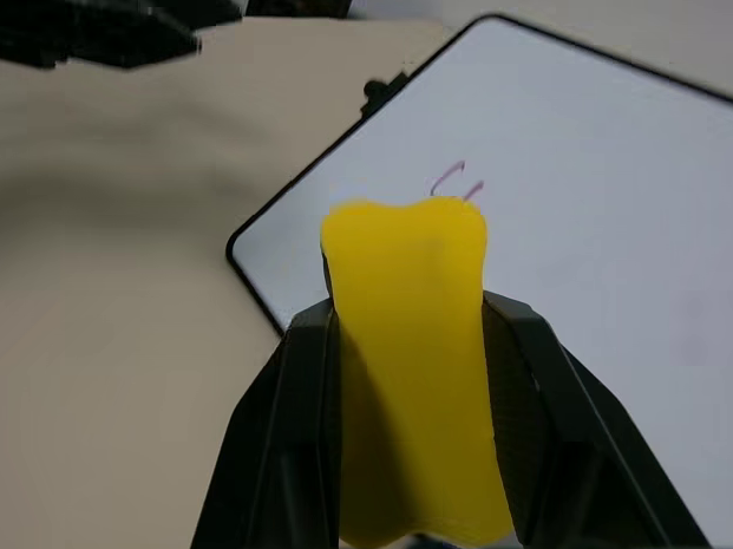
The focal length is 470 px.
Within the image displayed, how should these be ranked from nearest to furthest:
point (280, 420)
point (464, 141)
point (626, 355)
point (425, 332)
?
1. point (280, 420)
2. point (425, 332)
3. point (626, 355)
4. point (464, 141)

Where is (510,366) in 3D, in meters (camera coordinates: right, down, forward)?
(0.024, 0.015, 0.077)

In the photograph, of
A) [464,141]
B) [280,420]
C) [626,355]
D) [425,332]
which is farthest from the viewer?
[464,141]

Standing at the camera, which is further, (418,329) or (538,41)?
(538,41)

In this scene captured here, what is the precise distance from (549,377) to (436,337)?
0.085 feet

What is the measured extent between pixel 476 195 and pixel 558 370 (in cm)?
15.3

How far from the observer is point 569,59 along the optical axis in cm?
22.5

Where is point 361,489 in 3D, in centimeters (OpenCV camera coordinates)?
(-0.1, 3.9, 8.4)

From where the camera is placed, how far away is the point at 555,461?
0.06m

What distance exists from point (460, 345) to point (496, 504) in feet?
0.09

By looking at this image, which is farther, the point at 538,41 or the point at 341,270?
the point at 538,41

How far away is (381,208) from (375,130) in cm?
16.5

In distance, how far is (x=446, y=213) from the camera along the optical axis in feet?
0.31

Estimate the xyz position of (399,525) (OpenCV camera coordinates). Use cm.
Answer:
(0.6, 4.5, 8.3)

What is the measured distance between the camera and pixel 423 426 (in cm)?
8.6

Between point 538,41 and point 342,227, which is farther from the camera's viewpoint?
point 538,41

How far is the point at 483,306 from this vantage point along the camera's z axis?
9.3 cm

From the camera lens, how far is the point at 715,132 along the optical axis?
0.18 meters

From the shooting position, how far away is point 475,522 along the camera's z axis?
82 mm

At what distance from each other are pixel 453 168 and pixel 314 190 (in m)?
0.07

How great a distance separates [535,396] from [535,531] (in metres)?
0.02

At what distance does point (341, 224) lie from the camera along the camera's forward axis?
3.79 inches

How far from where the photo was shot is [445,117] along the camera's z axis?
0.777ft
